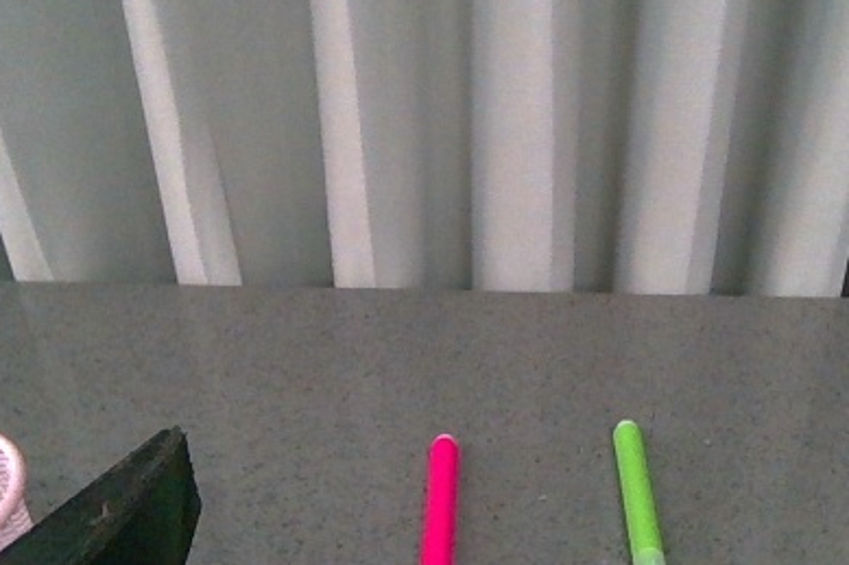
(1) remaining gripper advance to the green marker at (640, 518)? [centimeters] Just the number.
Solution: 23.8
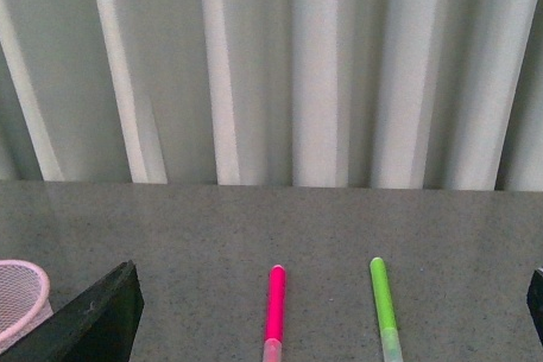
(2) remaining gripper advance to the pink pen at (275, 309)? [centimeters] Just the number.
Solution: 23.6
